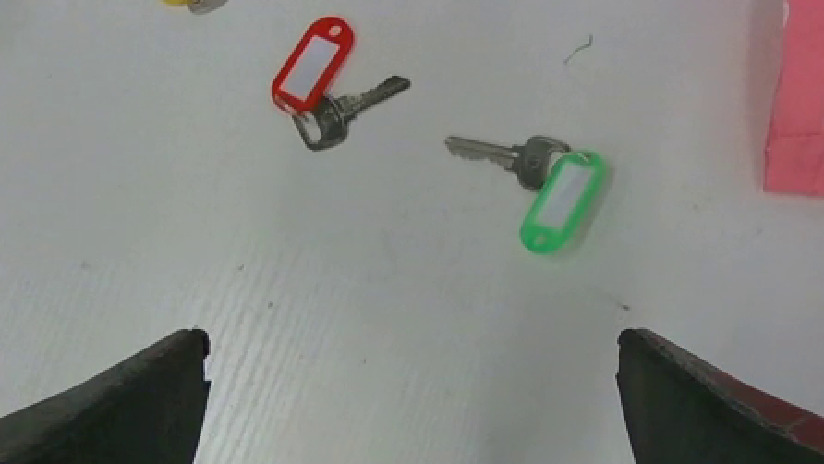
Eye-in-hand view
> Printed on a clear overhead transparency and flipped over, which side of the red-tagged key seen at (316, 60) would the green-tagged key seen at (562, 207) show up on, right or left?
Left.
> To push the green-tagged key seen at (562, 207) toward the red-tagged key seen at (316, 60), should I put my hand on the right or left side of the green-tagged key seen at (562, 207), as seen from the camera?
Right.
